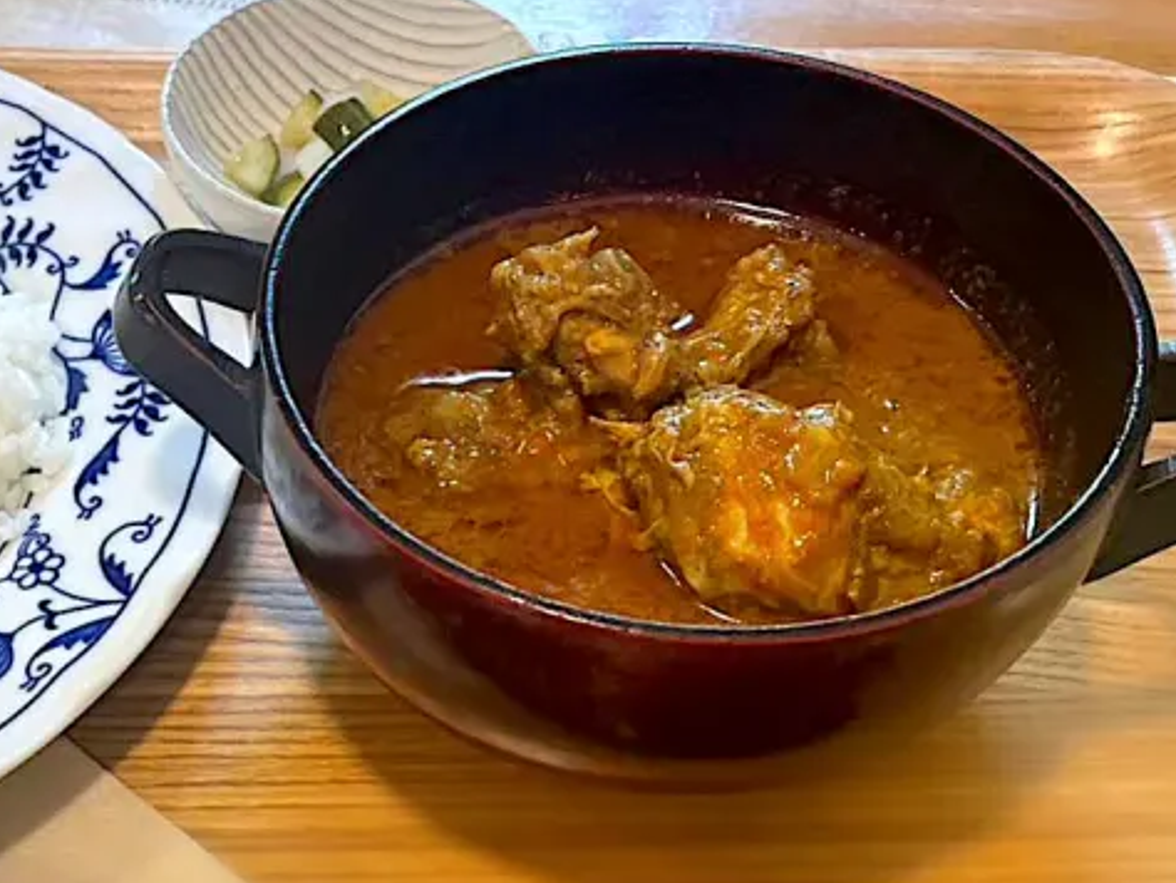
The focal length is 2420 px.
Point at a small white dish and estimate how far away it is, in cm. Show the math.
Pixel: (301, 63)
Endpoints: (162, 137), (480, 3)
Span in pixels = √((480 - 162)² + (137 - 3)²) = 345 px
True span ≈ 7.4 cm
Distance from the camera = focal length × true span / span in pixels = 2420 × 7.4 / 345 = 51.9 cm
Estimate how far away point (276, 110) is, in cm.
52.1
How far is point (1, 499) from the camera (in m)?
0.433
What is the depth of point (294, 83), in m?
0.523
